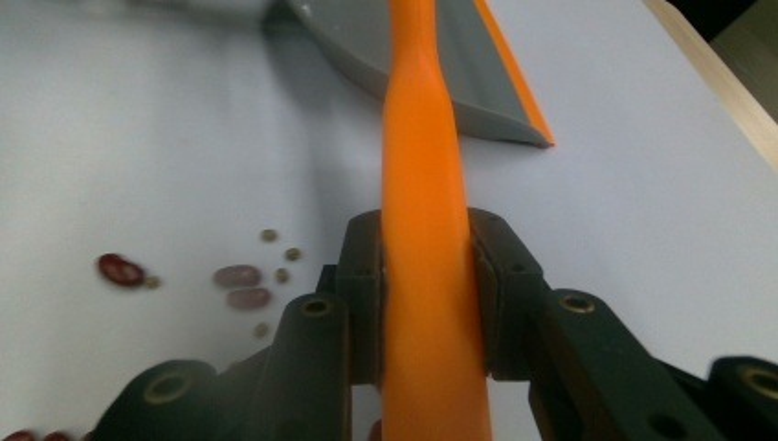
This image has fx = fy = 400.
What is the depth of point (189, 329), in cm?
13.2
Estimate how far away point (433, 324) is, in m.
0.079
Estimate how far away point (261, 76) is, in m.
0.200
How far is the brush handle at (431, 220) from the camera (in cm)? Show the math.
True size ≈ 2.0 cm
Edge pixels: (382, 220), (468, 220)
Apparent size = 468 - 382 = 86 px
Depth = focal length * true size / apparent size = 400 * 2.0 / 86 = 9.3 cm
